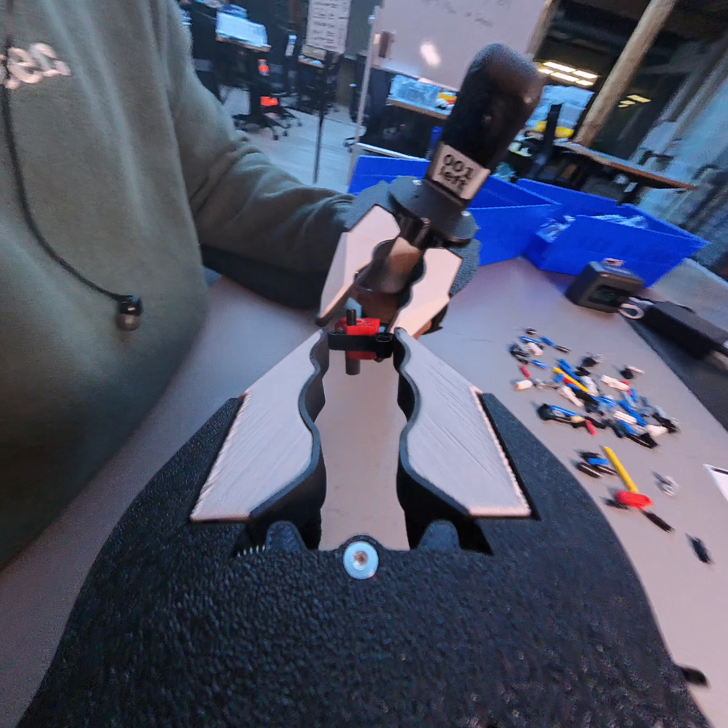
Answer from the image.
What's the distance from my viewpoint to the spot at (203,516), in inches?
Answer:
It's roughly 2.4 inches from the lens.
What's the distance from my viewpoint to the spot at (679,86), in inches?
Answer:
It's roughly 178.1 inches from the lens.
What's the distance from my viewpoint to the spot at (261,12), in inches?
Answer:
It's roughly 144.4 inches from the lens.
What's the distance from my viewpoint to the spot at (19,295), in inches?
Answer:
It's roughly 5.2 inches from the lens.
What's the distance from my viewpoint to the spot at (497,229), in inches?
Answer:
It's roughly 17.9 inches from the lens.
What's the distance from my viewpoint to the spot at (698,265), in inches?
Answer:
It's roughly 151.6 inches from the lens.
